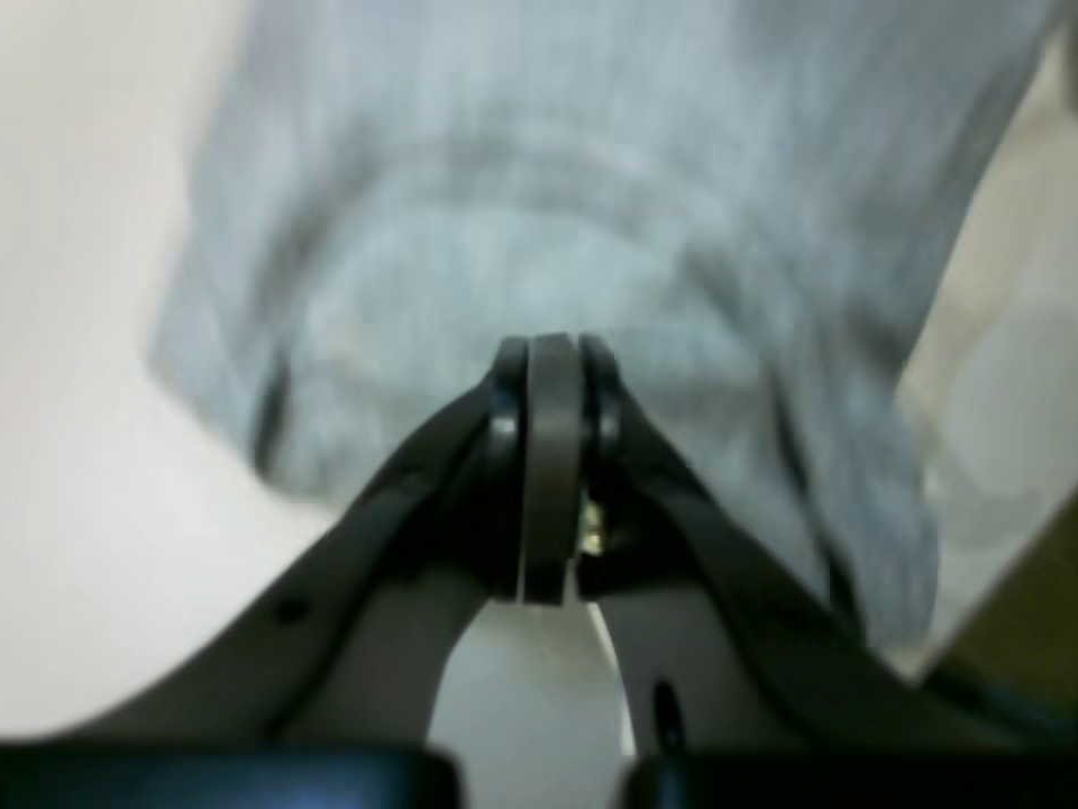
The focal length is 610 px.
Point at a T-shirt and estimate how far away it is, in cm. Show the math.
Pixel: (610, 191)
Edge pixels: (216, 114), (931, 302)
Span in pixels = sqrt((931 - 216)**2 + (302 - 114)**2) = 739 px
Actual span ~ 22.9 cm
Distance = focal length * actual span / span in pixels = 610 * 22.9 / 739 = 18.9 cm
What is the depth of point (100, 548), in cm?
18.1
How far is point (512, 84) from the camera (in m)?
0.183
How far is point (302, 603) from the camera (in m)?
0.063
